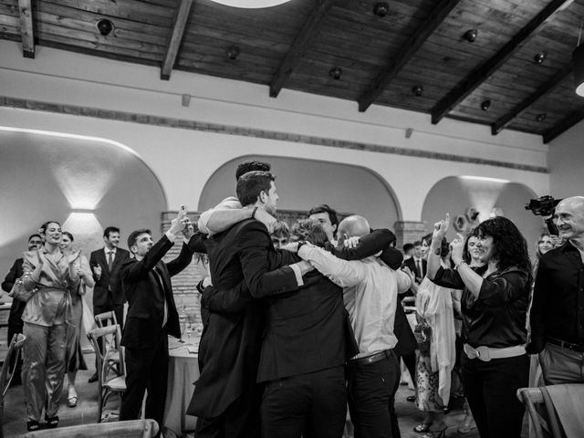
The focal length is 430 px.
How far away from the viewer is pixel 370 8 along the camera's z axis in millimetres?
5891

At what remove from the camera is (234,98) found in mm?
6832

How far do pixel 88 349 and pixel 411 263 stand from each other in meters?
4.78

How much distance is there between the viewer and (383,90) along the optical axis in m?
7.46

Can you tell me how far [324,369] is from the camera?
164 cm

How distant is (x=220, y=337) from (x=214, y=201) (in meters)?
5.44

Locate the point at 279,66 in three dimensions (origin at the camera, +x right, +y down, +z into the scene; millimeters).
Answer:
(-193, -2389, 6688)

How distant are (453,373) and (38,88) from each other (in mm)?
5994

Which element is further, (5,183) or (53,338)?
(5,183)

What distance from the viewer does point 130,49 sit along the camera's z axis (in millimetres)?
5984

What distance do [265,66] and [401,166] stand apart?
3.24 metres

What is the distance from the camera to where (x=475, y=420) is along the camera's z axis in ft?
7.18

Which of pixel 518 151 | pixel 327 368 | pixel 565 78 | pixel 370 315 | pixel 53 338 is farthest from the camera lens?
pixel 518 151

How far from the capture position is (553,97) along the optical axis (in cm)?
850

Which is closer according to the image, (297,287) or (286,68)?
(297,287)

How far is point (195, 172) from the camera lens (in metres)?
6.52

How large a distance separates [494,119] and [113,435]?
938cm

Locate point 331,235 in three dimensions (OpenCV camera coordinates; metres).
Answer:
(0.21, 0.09, 2.31)

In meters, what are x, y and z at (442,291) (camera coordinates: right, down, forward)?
(1.13, 0.55, 3.23)

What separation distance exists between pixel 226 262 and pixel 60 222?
5.19 meters

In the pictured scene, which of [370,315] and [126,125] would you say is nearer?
[370,315]

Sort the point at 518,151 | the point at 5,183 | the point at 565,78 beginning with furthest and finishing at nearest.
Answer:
the point at 518,151
the point at 565,78
the point at 5,183

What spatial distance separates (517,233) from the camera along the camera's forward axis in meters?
2.16
